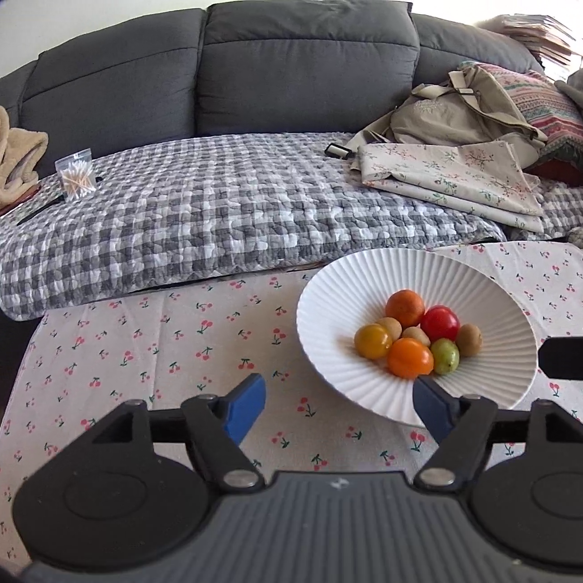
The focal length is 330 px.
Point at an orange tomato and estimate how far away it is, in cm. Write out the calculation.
Location: (409, 359)
Opposite edges: (387, 358), (433, 358)
Size in the image = 433 - 387 = 46 px
Real size: about 3.7 cm
Distance from the camera = focal length * real size / size in the image = 330 * 3.7 / 46 = 26.5 cm
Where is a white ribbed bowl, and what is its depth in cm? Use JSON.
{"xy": [346, 296], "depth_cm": 31.7}
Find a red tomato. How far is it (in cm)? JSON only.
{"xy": [438, 322], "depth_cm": 28.7}
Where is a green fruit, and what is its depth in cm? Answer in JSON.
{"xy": [446, 357], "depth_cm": 26.2}
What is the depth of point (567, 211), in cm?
50.8
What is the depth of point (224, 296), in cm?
34.7
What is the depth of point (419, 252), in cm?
35.8
